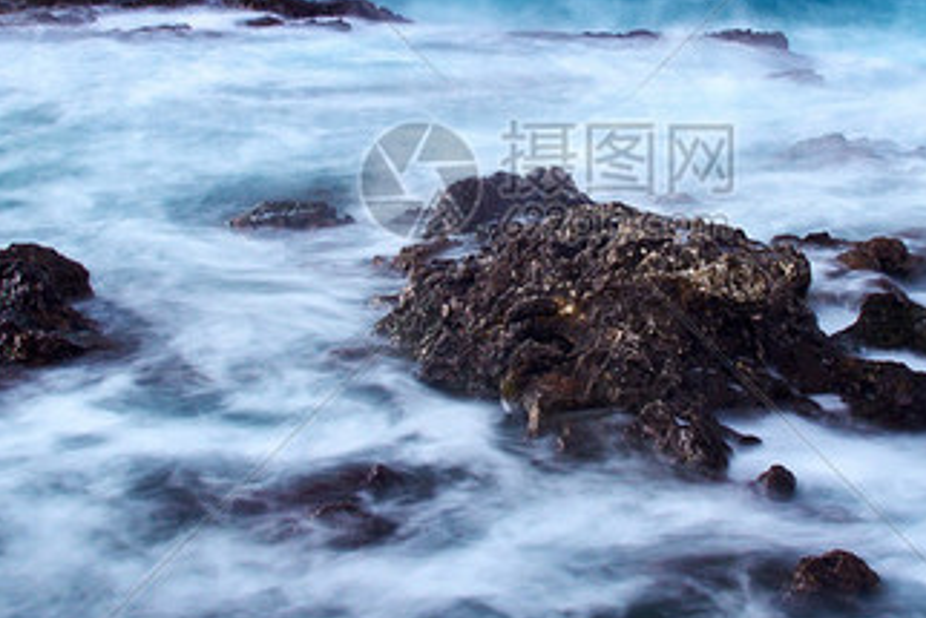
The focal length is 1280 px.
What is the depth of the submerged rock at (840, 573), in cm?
463.3
